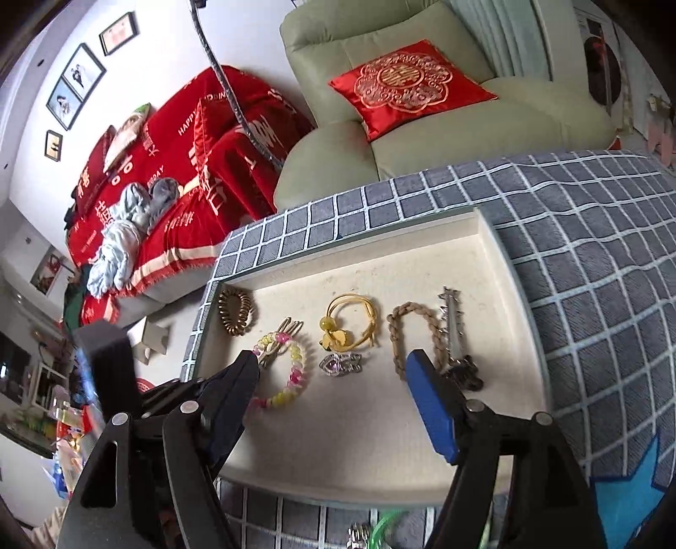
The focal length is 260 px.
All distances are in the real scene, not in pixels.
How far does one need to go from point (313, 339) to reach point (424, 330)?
9.6 cm

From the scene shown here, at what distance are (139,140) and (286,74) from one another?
37.31 inches

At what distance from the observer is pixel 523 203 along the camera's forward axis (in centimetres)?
20.0

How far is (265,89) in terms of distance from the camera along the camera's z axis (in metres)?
1.010

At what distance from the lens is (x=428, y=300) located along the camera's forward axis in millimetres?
198

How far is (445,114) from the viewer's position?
1.677 ft

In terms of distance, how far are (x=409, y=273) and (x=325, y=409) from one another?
133 mm

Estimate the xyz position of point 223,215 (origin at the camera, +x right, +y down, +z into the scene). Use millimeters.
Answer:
(-339, -231, 746)

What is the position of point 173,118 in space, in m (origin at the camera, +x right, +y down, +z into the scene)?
(-0.862, -0.933, 1.002)

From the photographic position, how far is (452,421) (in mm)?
67

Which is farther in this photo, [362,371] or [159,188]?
[159,188]

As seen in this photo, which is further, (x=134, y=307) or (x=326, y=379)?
(x=134, y=307)

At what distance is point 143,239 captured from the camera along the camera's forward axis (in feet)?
3.450

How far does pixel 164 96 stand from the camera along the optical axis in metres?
1.037

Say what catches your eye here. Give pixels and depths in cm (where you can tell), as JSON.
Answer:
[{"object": "bead bracelet", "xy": [292, 380]}, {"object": "tray", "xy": [520, 338], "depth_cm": 13.8}, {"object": "heart charm", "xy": [338, 364], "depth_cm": 19.6}]

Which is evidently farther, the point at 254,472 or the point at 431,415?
the point at 254,472

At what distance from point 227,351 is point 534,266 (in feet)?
1.027

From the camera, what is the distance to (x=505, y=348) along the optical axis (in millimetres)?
150
